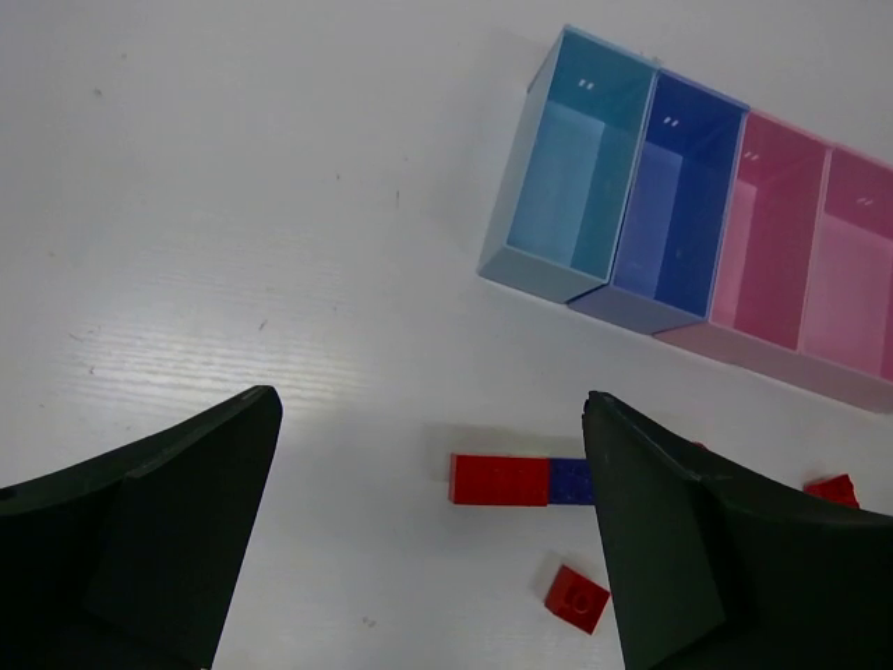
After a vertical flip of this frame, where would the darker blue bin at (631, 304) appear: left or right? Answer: right
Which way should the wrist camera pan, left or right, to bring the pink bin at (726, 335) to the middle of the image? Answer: right
